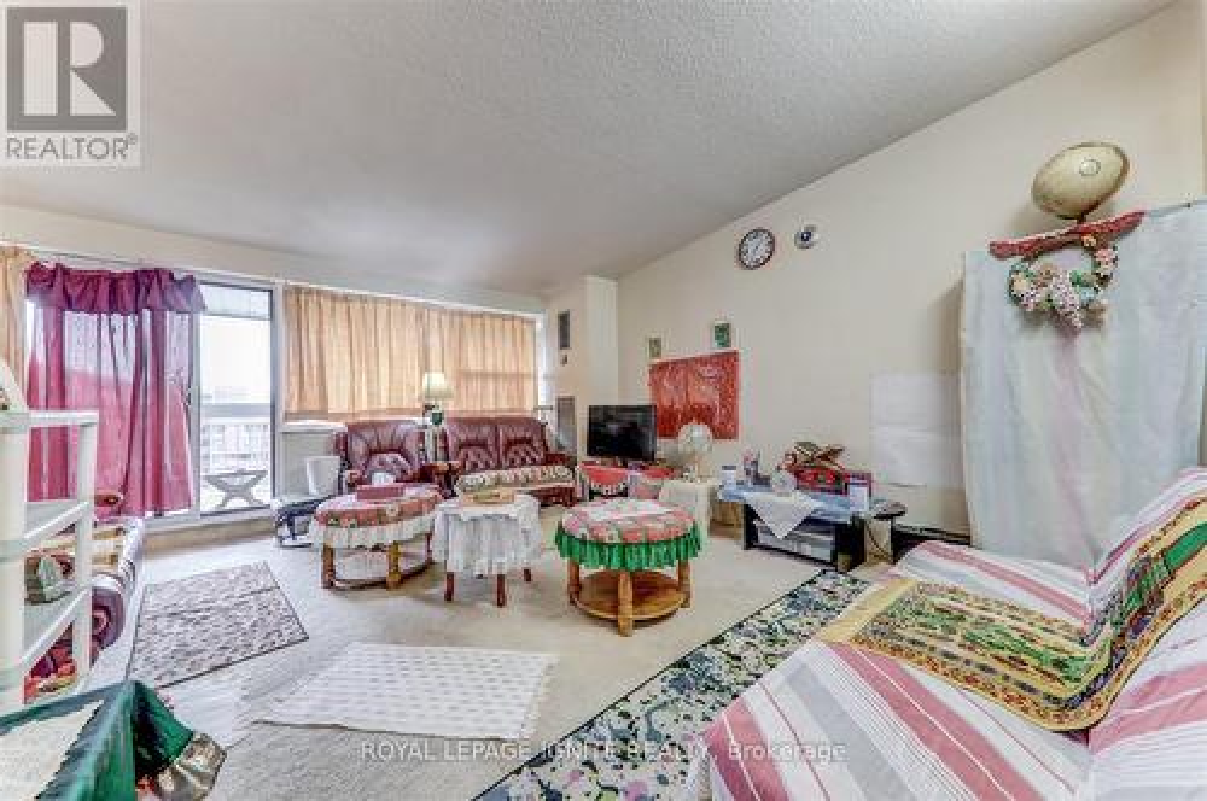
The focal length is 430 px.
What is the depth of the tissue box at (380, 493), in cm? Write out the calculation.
Opposite edges: (355, 494), (404, 490)
Real size: about 31.5 cm
Size in pixels = sqrt((404 - 355)^2 + (494 - 490)^2) = 49 px
Distance = focal length * real size / size in pixels = 430 * 31.5 / 49 = 276.4 cm
